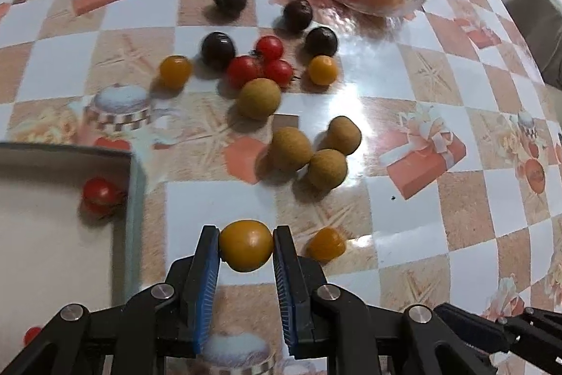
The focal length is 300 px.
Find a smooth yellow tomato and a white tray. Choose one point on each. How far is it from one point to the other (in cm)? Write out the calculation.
Smooth yellow tomato: at (246, 246), depth ≈ 11.3 cm
White tray: at (15, 239), depth ≈ 15.0 cm
Gap across the image ≈ 15.4 cm
Depth gap = 15.0 - 11.3 = 3.7 cm
Distance = √(gap across the image² + depth gap²) = √(15.4² + 3.7²) = 15.8 cm
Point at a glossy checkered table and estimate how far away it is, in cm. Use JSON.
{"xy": [414, 117], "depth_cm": 21.9}
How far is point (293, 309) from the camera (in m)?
0.075
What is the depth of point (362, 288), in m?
0.170
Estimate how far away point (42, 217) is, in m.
0.158
